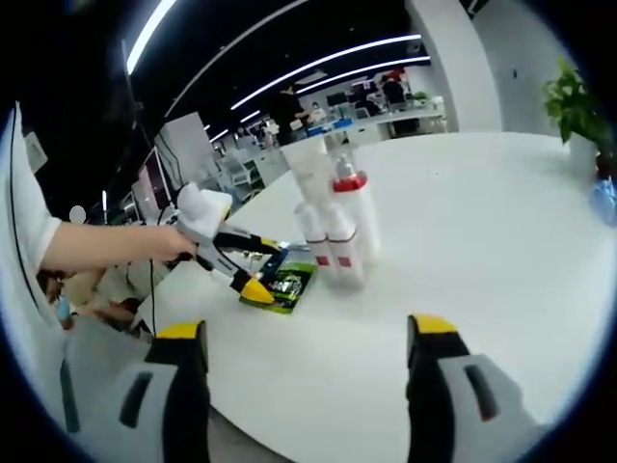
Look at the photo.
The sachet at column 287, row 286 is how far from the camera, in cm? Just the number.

29.8

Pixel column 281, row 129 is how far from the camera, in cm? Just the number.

223.7

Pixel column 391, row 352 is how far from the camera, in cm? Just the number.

16.0

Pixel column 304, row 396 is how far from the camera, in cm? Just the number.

14.9

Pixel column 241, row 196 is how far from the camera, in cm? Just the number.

359.9

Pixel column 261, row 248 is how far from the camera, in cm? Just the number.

34.8

